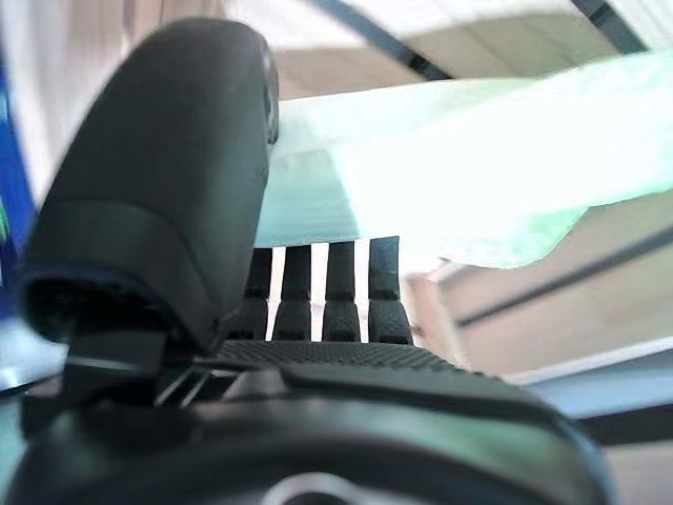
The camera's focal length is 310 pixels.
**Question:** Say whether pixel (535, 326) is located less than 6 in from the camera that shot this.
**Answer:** no

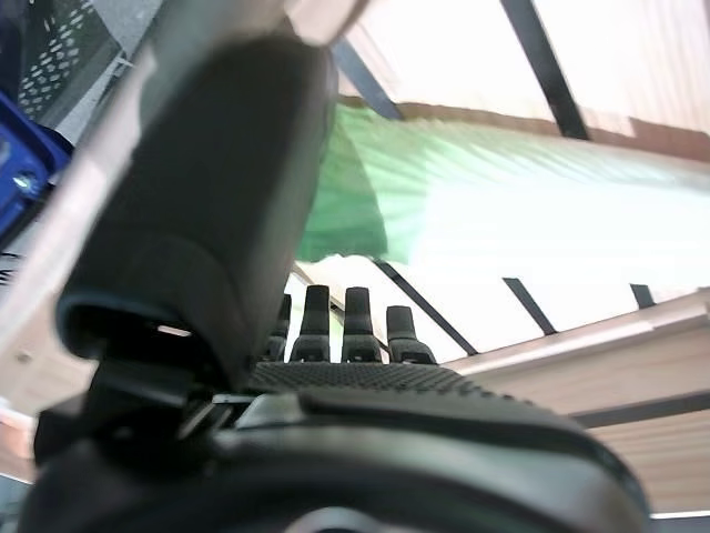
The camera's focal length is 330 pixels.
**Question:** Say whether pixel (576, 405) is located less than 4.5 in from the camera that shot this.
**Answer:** no

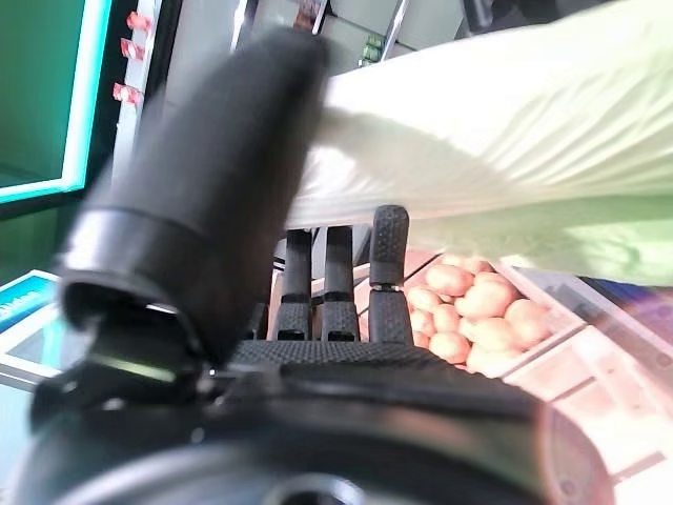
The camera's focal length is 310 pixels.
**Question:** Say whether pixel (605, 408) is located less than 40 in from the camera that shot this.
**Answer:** yes

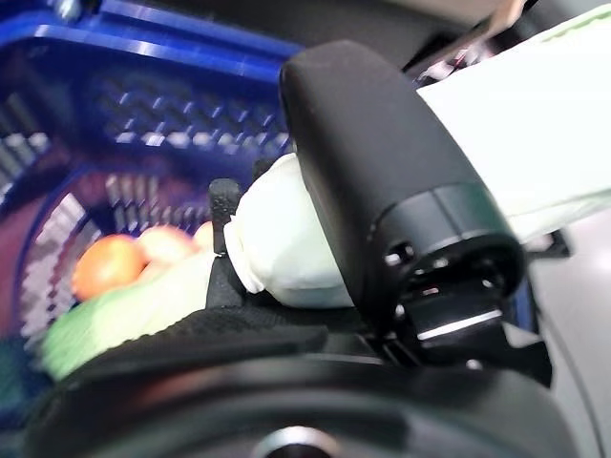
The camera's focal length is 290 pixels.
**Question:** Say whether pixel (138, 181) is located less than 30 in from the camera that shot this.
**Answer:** yes

